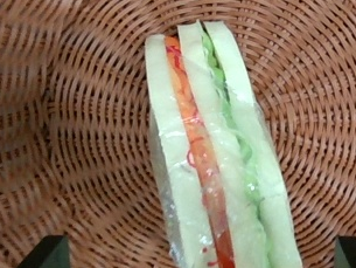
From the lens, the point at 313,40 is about 254 mm away.
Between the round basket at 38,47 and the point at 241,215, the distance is 160 mm.
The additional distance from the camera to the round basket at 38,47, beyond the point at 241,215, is 86 mm.
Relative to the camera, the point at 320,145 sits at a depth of 264 mm.
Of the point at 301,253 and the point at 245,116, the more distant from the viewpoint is the point at 301,253.
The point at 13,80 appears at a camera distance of 266 mm.
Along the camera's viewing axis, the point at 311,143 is 265 mm out.
